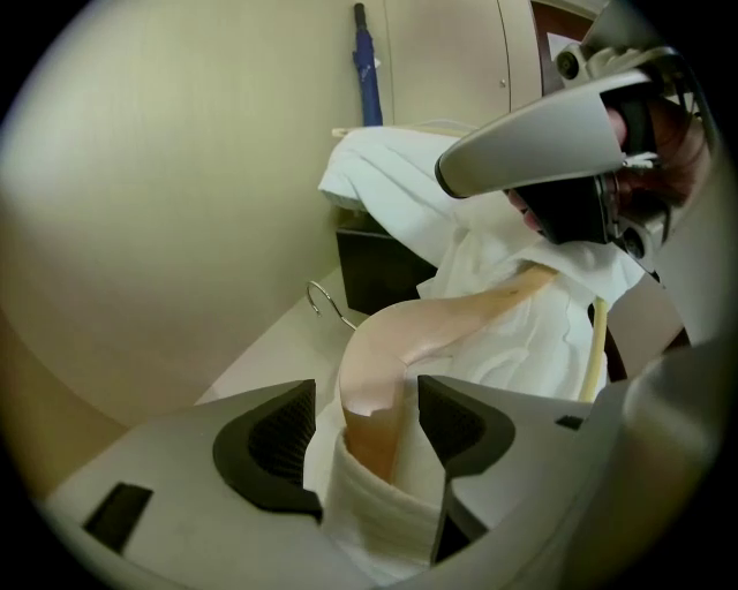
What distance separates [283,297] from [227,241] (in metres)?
0.187

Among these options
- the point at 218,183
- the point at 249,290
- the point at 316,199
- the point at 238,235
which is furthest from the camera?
the point at 316,199

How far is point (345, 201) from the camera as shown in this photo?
0.860 ft

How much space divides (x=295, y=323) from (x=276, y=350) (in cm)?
7.9

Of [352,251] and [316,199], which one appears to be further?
[316,199]

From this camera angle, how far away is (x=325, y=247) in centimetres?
49.1

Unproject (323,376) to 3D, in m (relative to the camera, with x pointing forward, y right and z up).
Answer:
(0.301, -0.077, -0.157)

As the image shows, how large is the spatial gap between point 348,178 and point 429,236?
142 millimetres

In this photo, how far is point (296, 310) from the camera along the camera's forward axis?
0.419 metres

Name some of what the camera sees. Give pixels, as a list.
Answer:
- pale curved wooden hanger (379, 369)

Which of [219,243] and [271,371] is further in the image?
[271,371]

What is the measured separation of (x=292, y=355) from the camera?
0.333 meters

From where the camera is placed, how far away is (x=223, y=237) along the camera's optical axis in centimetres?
24.0

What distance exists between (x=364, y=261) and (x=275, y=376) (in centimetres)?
27.8

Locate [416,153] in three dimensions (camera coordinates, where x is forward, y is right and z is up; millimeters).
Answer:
(202, 73, 195)

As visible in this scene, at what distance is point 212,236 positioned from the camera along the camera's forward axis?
223mm

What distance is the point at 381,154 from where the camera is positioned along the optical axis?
208 mm

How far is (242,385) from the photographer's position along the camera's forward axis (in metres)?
0.269
